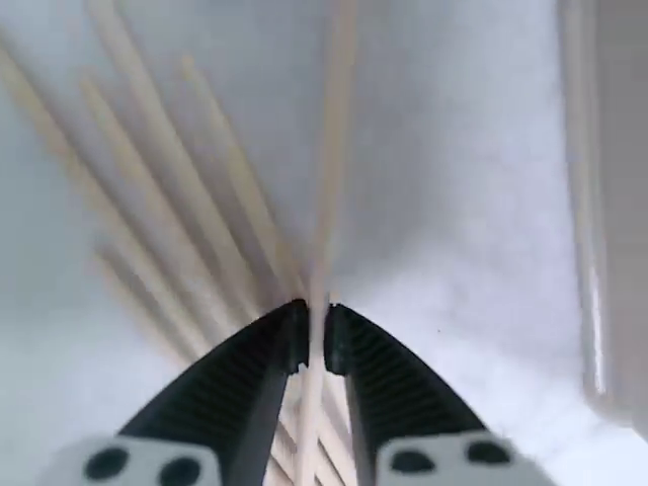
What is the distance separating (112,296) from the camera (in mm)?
139

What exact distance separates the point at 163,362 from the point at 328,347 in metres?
0.063

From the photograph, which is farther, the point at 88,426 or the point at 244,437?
the point at 88,426

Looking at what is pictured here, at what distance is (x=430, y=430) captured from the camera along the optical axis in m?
0.085

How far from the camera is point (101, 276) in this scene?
0.136 meters

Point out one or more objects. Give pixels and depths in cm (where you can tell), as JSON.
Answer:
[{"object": "others", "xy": [158, 190], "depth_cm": 12.9}, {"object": "basket wall", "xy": [608, 201]}]

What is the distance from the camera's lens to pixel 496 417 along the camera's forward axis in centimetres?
17.9

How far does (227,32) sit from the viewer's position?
0.113 metres

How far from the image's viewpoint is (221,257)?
0.140m

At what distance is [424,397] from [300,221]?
67 mm

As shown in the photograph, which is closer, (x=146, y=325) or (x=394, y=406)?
(x=394, y=406)

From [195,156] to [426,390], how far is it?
86 millimetres

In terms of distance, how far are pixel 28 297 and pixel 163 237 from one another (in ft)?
0.136

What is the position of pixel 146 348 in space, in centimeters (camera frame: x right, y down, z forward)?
(-6.1, 3.4, 14.8)

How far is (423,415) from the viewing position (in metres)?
0.089

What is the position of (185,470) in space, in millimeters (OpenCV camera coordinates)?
(-24, 37, 74)

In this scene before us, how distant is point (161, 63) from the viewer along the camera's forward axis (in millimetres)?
115
